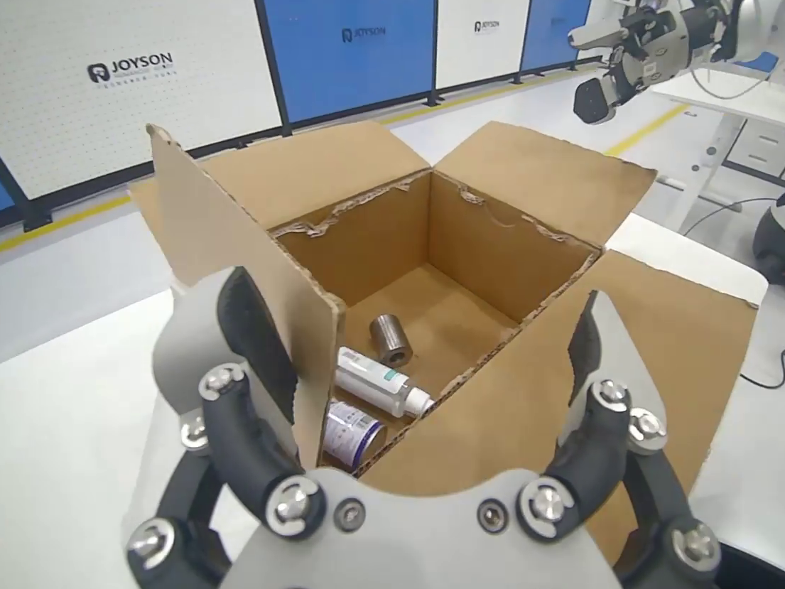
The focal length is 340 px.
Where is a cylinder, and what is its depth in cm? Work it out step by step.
Position in the image: (393, 340)
Endpoints: (378, 315), (401, 366)
Size in the image = √((401 - 378)² + (366 - 315)²) = 56 px
Actual size ≈ 6.4 cm
Depth = focal length × actual size / size in the image = 340 × 6.4 / 56 = 38.9 cm
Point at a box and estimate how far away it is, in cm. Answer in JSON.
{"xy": [543, 187], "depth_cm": 38.5}
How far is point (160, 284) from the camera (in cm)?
137.6
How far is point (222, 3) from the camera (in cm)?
176.1
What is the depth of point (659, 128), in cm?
293.9
